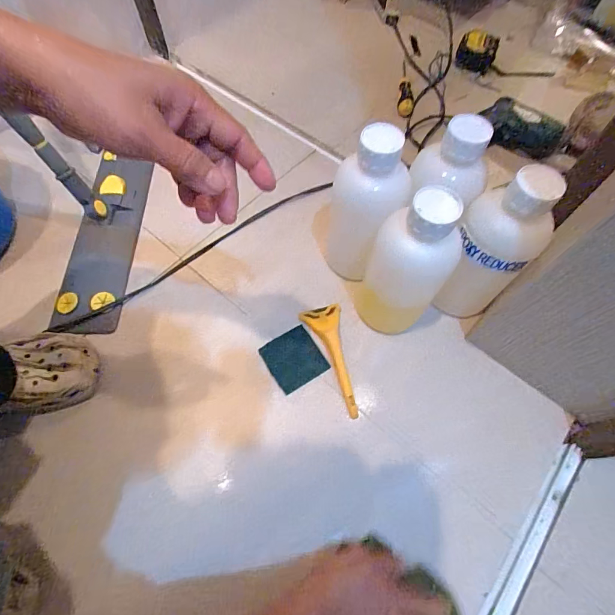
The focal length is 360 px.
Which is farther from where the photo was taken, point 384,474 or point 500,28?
point 500,28

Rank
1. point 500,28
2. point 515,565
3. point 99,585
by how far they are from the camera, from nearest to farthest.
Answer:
point 99,585
point 515,565
point 500,28

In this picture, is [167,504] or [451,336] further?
[451,336]

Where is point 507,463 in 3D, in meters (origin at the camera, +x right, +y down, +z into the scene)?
(0.253, 0.197, 0.456)

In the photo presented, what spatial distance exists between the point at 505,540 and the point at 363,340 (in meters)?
0.286

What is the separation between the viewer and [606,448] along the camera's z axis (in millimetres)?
462

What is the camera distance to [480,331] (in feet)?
1.722

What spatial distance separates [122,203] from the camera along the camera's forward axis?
0.608m

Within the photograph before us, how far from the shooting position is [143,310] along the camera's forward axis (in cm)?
53.2

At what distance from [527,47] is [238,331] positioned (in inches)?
42.43

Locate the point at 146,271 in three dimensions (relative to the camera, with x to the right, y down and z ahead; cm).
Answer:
(-25.2, -5.7, 56.5)

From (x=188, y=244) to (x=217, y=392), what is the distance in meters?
0.255

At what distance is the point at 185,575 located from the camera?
39.3 cm

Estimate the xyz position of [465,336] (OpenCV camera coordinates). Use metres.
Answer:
(0.232, 0.042, 0.528)

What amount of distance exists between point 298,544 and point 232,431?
15.2 centimetres

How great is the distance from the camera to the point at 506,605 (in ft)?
1.348

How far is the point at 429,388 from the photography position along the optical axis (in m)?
0.492

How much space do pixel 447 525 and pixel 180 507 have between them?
314mm

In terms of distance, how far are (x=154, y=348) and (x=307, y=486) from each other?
0.914 feet

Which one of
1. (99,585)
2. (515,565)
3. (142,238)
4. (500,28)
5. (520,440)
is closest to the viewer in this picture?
(99,585)

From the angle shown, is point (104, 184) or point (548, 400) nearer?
point (548, 400)

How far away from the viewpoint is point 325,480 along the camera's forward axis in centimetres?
44.8

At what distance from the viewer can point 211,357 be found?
507mm
